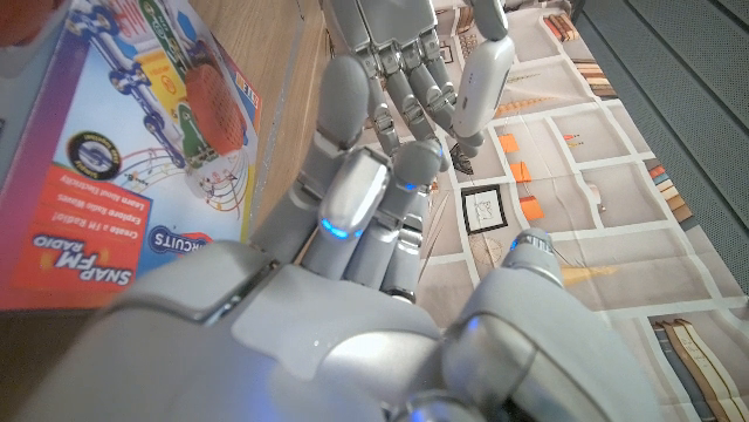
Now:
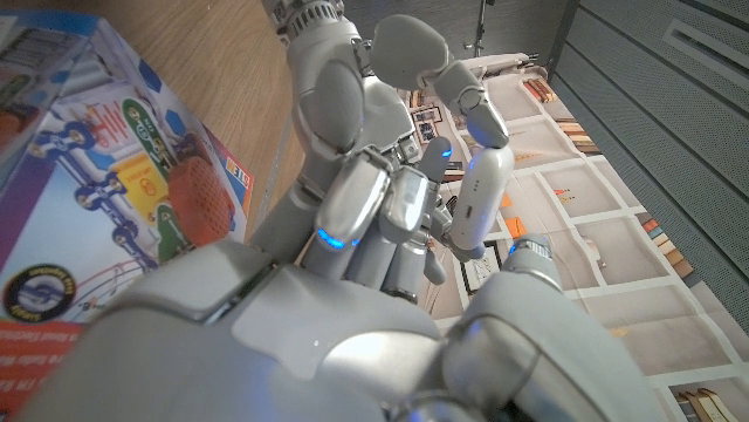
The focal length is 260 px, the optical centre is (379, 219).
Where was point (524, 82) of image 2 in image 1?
[545, 18]
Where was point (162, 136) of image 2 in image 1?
[176, 37]
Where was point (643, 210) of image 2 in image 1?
[651, 156]
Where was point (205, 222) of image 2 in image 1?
[221, 130]
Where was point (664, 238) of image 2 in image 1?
[668, 184]
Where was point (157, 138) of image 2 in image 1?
[172, 38]
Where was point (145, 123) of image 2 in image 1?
[160, 21]
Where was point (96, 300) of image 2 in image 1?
[137, 175]
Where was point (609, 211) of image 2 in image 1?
[616, 157]
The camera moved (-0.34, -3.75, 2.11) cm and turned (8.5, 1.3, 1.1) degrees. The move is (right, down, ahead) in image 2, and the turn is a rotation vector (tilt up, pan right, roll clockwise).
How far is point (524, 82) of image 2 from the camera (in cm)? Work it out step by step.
In image 1: (545, 18)
Lens distortion: small, but non-square pixels can throw off triangulation
Depth: about 99.7 cm
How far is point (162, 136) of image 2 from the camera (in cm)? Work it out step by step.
In image 1: (176, 37)
Lens distortion: small, but non-square pixels can throw off triangulation
Depth: about 18.3 cm
